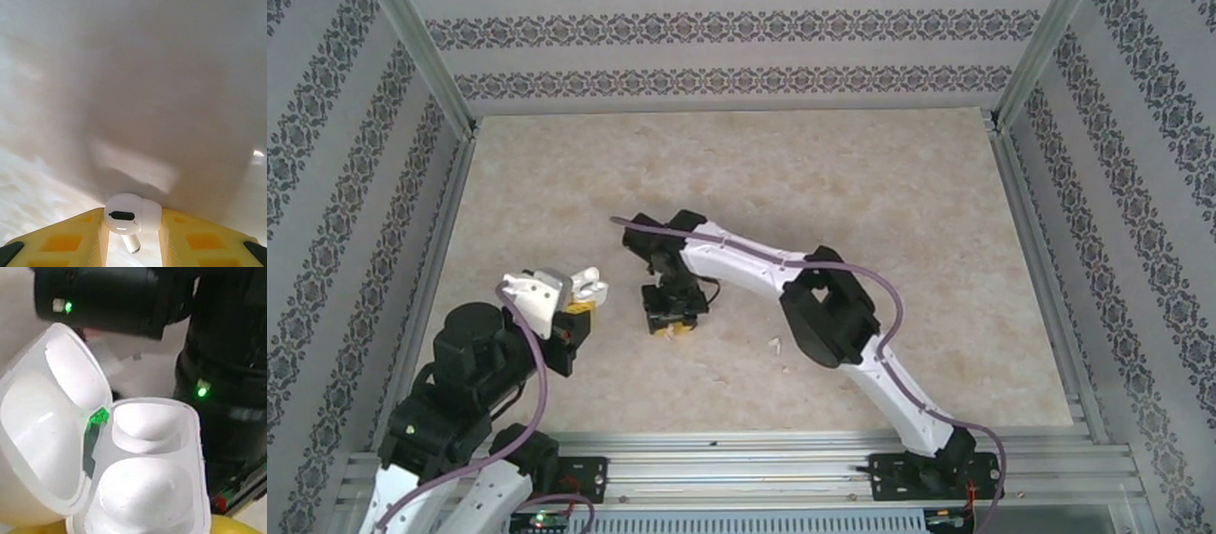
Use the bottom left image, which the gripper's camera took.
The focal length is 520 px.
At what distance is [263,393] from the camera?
241 mm

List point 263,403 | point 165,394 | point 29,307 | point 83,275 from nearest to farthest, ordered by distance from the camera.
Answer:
point 83,275, point 263,403, point 165,394, point 29,307

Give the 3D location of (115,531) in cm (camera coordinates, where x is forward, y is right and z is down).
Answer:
(7.7, -0.3, 1.9)

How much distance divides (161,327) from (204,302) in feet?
0.08

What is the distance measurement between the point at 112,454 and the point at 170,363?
9.36 inches

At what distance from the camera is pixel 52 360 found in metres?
0.10

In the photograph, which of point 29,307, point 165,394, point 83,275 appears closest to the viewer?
point 83,275

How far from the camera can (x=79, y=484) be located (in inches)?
3.10

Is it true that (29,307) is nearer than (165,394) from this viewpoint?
No

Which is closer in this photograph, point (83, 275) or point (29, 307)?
point (83, 275)

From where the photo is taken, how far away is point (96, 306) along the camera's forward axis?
8.62 inches

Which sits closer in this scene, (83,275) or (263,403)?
(83,275)

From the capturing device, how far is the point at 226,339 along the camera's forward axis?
228 mm

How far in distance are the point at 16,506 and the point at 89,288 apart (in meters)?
0.16

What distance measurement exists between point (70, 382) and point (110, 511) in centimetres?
3.0

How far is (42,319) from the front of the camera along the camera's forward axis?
0.23 meters

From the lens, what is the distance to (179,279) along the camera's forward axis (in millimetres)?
214

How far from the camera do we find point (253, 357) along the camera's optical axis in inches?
9.01

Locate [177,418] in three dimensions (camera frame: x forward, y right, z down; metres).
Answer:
(0.110, 0.009, 0.004)

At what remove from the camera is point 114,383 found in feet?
1.01

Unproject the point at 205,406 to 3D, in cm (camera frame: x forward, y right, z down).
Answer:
(25.1, 3.4, 0.3)

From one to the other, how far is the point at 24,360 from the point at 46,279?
0.14m
